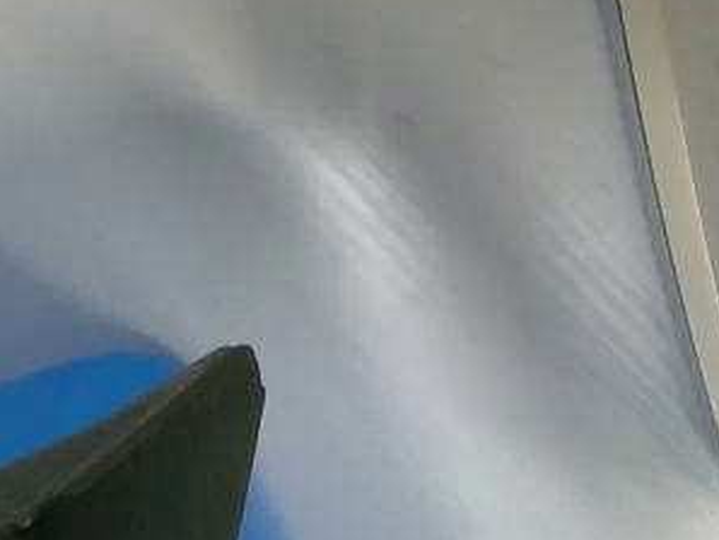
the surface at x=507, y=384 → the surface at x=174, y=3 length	134 millimeters.
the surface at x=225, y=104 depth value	238 millimeters.
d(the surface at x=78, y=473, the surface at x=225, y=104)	152 millimeters.
